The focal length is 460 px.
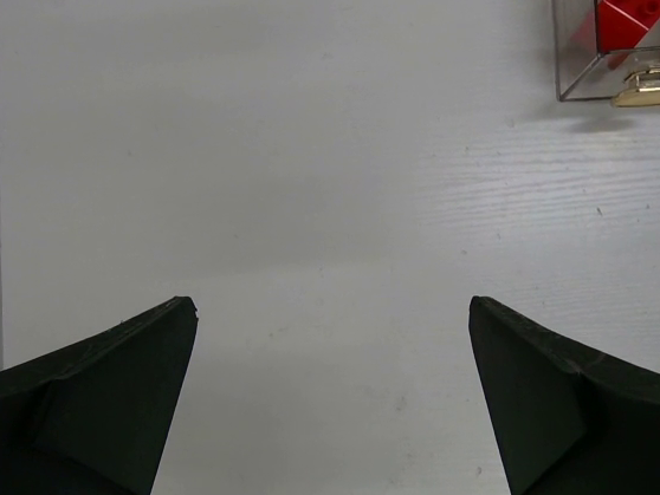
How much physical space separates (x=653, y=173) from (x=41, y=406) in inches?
13.32

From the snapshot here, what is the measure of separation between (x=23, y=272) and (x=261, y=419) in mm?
204

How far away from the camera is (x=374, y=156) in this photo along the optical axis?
31.1 cm

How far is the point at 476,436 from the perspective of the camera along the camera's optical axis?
0.290 meters

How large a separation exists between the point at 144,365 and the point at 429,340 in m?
0.215

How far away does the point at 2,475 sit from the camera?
0.229 ft

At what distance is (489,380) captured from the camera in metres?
0.129

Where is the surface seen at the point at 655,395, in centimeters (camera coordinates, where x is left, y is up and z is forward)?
(-4.9, -2.2, 6.7)

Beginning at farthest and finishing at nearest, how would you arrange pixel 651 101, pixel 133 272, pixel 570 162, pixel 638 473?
pixel 133 272
pixel 570 162
pixel 651 101
pixel 638 473

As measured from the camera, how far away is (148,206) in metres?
0.330

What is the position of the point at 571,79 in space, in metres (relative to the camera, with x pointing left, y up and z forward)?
(-0.154, 0.107, 0.290)

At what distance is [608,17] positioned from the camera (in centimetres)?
26.2

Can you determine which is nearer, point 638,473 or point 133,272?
point 638,473

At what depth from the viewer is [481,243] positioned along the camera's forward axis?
0.298m

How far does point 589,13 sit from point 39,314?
402 mm

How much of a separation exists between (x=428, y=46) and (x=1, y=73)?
1.029ft

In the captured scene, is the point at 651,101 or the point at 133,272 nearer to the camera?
the point at 651,101

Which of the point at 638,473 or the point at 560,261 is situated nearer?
the point at 638,473

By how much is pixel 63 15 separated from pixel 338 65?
211 mm

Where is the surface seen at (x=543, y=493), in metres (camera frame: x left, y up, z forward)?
(-0.045, -0.052, 0.093)

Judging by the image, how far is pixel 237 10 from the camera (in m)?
0.331

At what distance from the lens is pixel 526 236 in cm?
29.5

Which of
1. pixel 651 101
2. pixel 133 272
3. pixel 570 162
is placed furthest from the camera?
pixel 133 272
